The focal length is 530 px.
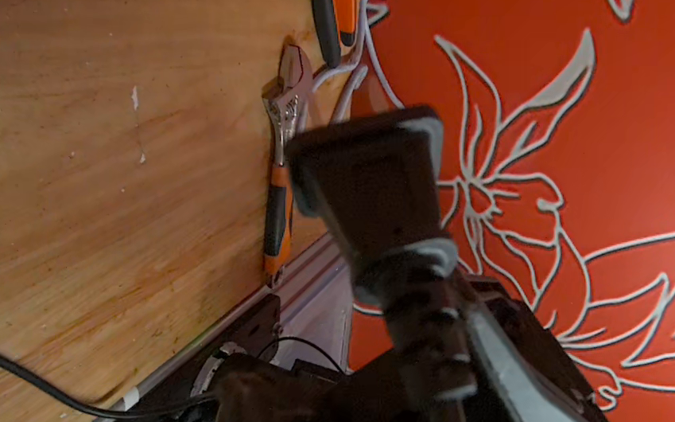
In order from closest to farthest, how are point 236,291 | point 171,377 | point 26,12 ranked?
point 26,12, point 171,377, point 236,291

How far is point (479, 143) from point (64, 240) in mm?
448

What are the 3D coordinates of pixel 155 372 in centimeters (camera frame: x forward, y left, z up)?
(41.8, 12.5, -11.1)

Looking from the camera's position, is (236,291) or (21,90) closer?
(21,90)

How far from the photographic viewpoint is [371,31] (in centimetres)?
65.5

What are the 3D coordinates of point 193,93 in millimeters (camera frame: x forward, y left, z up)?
(386, 86, 68)

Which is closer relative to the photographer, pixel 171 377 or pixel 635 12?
pixel 171 377

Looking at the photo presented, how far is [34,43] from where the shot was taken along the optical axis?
0.29 m

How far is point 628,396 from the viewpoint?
63.3 cm

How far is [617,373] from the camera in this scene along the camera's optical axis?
0.63m

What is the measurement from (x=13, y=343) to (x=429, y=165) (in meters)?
0.28

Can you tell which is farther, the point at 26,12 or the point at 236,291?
the point at 236,291

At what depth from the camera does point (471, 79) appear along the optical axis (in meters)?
0.61

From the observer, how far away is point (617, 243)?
583 millimetres

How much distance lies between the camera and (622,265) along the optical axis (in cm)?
58.7

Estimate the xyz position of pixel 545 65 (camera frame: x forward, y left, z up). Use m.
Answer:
(0.570, -0.231, 0.149)

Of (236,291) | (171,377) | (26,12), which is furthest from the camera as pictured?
(236,291)

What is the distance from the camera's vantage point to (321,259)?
0.64 m

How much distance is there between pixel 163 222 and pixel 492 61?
392 mm

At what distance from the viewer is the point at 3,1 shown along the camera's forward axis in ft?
0.89

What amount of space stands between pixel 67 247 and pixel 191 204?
9.4 centimetres

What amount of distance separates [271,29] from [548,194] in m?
0.36

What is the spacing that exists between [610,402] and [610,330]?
0.11 metres
